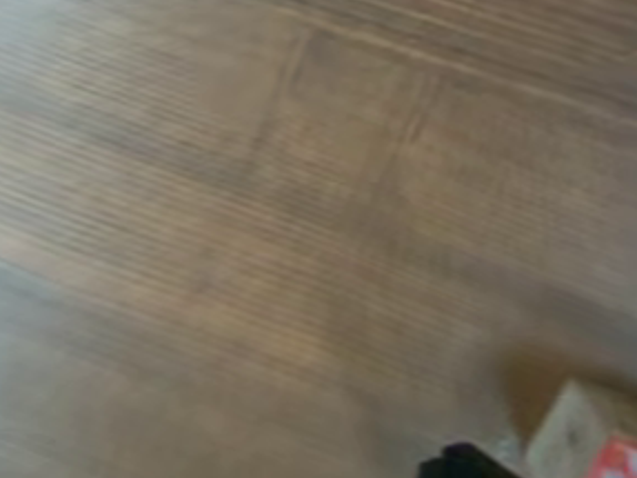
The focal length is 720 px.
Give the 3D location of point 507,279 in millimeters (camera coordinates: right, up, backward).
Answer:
(52, -11, -217)

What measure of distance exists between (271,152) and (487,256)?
0.223ft

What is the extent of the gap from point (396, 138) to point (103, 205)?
8.7 centimetres

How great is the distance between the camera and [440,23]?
7.72 inches

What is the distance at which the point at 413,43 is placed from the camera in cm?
19.8

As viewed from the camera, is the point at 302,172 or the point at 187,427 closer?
the point at 302,172

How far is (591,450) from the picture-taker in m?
0.202

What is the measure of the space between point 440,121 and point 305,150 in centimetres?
3.7

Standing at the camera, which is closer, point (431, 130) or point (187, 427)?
point (431, 130)

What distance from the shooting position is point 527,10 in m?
0.195

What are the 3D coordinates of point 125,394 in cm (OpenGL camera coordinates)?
(-6.3, -5.1, -22.8)

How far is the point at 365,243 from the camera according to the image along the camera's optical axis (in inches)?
8.42

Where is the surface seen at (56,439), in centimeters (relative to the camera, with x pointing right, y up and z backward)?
(-8.8, -6.8, -23.4)

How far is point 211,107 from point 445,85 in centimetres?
6.4

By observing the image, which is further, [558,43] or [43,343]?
[43,343]

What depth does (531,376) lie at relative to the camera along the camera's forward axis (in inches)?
8.91

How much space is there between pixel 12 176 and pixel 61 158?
0.017m

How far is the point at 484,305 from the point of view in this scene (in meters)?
0.220

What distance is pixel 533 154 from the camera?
207mm

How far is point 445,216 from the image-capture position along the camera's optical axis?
21.2 centimetres

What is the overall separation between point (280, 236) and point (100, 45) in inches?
2.97
